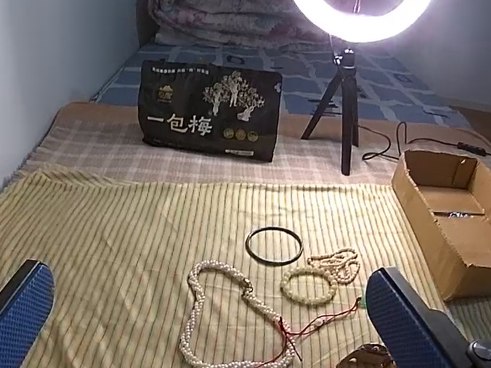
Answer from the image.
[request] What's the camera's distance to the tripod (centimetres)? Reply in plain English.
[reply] 59 cm or so.
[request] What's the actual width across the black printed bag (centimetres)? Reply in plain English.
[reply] Approximately 15 cm.
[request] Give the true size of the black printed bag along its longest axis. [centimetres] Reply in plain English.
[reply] Maybe 24 cm.
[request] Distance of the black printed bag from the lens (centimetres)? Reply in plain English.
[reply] 62 cm from the camera.
